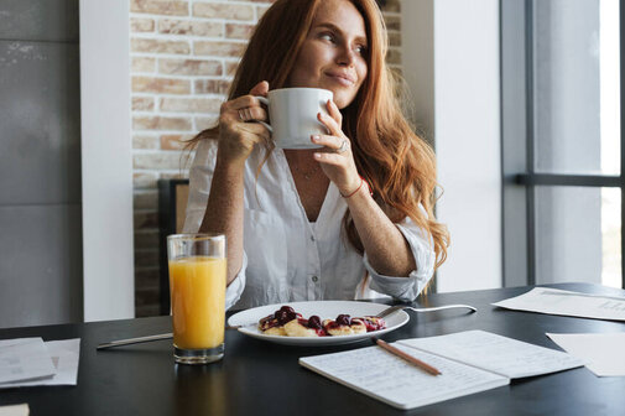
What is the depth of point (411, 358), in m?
0.852
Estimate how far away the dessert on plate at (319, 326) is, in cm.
95.8
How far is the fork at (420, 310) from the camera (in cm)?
117.9
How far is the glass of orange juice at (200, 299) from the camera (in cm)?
89.5
